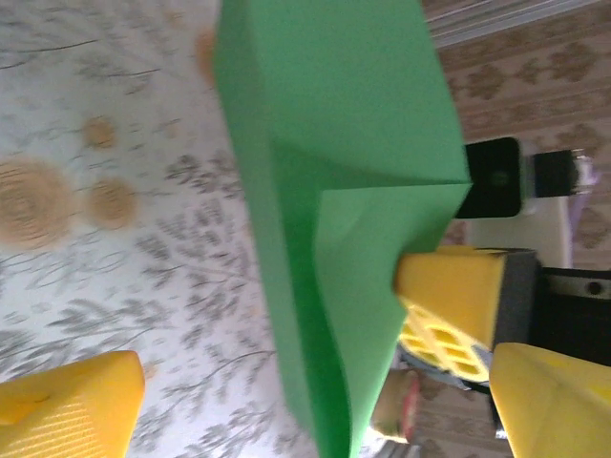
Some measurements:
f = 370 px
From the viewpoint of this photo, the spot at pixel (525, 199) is 18 centimeters away.
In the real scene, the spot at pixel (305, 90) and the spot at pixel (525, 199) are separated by 13 centimeters, point to point.
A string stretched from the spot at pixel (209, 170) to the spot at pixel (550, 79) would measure 66 centimeters.
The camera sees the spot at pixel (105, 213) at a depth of 20 centimeters.
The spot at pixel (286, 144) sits 13 centimeters from the camera.
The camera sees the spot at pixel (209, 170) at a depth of 27 centimeters.
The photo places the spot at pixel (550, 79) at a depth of 64 centimeters.
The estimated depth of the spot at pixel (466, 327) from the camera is 13 centimeters.
